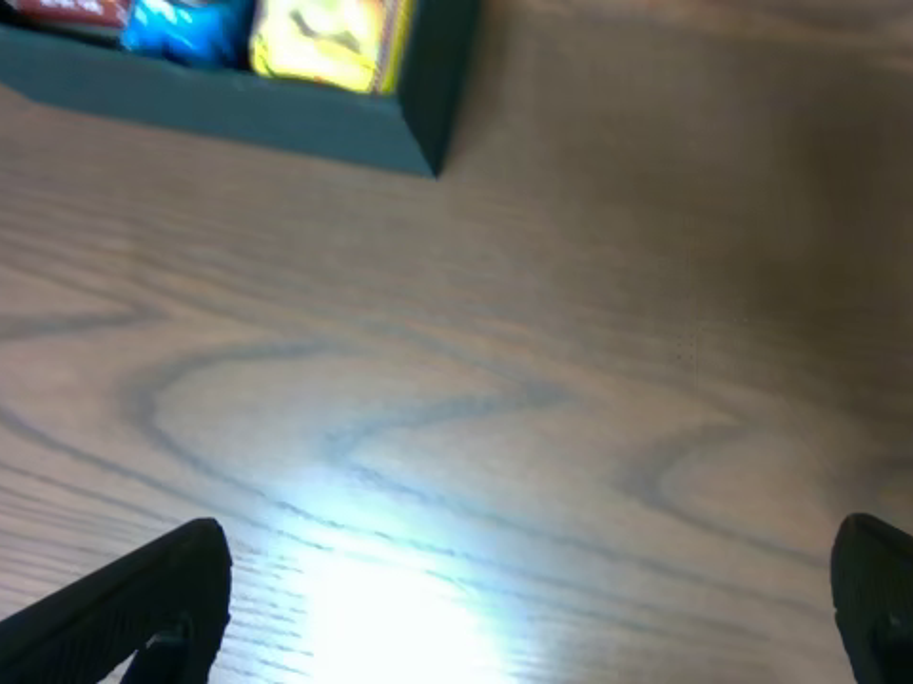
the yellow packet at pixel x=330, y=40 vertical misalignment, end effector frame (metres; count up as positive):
0.077
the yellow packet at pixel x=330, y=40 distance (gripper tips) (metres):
0.190
